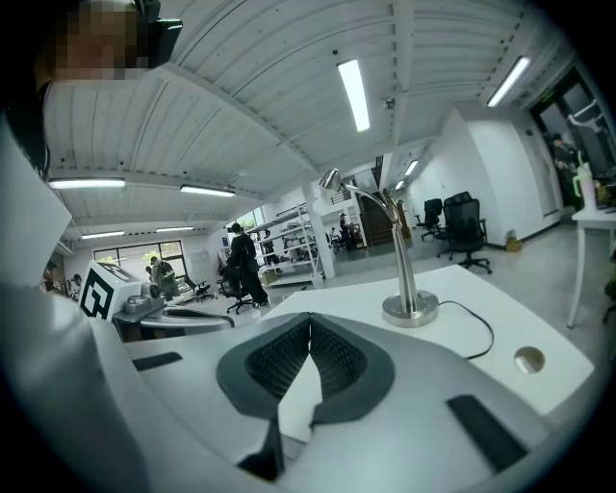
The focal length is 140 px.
Check whether point (269, 125) lies at a greater depth than point (229, 274).
a) No b) Yes
Answer:
a)
Check whether point (237, 119) lies at a greater depth than point (432, 218).
a) Yes b) No
Answer:
b)
Tell me how far into the scene point (255, 168) sits, measured from the camera.
a) 5.43 m b) 2.93 m c) 1.58 m
Answer:
b)
What's the distance to point (193, 193) from the camera position?
a) 2.88 m b) 5.43 m
Answer:
a)
What distance is point (227, 286) from the camera at?
a) 1.70 m b) 2.77 m
Answer:
b)
How distant is point (227, 286) from point (193, 193)?
a) 1.67 m b) 3.41 m c) 2.38 m d) 4.87 m
Answer:
c)
I want to know how far point (432, 218) is from point (269, 125).
a) 7.06 m b) 4.38 m c) 2.72 m d) 11.36 m
Answer:
b)
